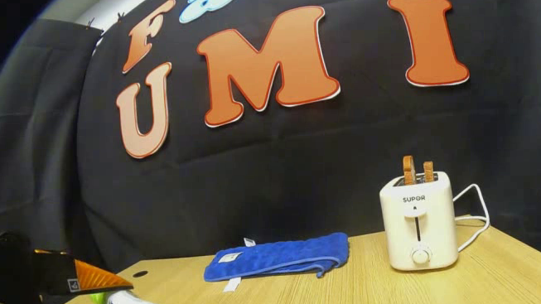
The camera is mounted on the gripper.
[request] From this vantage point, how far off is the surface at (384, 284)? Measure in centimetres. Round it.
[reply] Roughly 34 centimetres
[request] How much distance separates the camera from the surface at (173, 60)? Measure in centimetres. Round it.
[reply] Roughly 81 centimetres
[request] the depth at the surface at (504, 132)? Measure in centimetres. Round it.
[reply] Roughly 45 centimetres
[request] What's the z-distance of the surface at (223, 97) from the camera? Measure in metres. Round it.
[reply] Roughly 0.73 metres
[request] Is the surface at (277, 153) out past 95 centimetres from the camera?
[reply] No
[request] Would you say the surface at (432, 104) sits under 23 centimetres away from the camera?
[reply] No
